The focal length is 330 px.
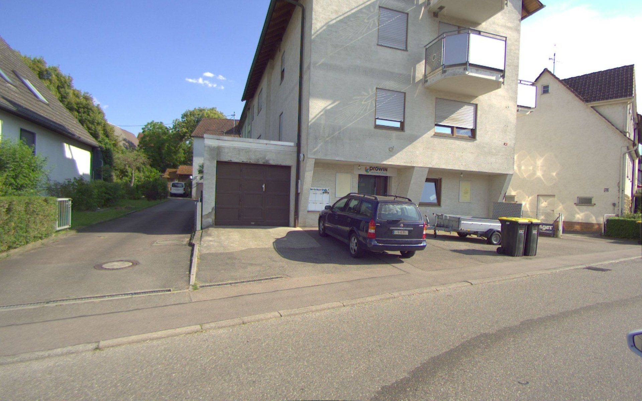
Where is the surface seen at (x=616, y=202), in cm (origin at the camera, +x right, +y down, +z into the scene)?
(1726, -2, 1938)

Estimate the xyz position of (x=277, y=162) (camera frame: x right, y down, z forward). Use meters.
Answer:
(-1.66, -1.38, 11.85)

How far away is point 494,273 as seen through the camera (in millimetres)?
7046

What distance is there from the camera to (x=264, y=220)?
11.8 m

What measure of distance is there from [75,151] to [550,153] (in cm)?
2884

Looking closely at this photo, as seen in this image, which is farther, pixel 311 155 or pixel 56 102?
pixel 56 102

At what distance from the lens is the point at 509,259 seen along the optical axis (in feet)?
29.1

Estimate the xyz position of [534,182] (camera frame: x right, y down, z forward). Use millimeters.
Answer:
(14349, -1334, 22394)

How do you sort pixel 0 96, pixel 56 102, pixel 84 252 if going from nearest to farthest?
pixel 84 252 → pixel 0 96 → pixel 56 102

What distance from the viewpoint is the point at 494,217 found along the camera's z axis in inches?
478

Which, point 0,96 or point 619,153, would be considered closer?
point 0,96

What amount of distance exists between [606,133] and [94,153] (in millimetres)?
31402

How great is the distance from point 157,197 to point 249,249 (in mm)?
25589

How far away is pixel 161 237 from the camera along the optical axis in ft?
30.0

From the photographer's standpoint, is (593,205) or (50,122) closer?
(50,122)

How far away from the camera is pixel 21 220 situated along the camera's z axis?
24.8ft

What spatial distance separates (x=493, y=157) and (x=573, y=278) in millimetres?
7357

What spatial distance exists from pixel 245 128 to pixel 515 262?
77.1 feet

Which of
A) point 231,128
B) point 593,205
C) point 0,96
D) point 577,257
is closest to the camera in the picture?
point 577,257

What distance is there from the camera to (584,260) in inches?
367

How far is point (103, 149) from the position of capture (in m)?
22.0

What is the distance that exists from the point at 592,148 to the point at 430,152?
14823 mm

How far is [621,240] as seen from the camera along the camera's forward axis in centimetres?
1592
